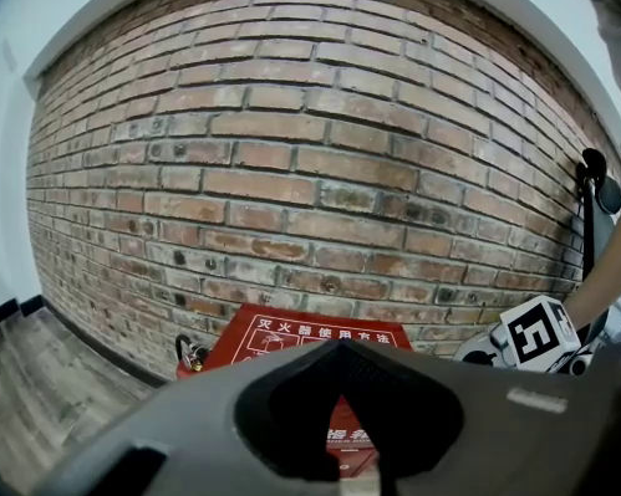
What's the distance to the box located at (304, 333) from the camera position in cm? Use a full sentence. From the viewpoint of this photo, the box located at (304, 333) is 33.3 centimeters away.
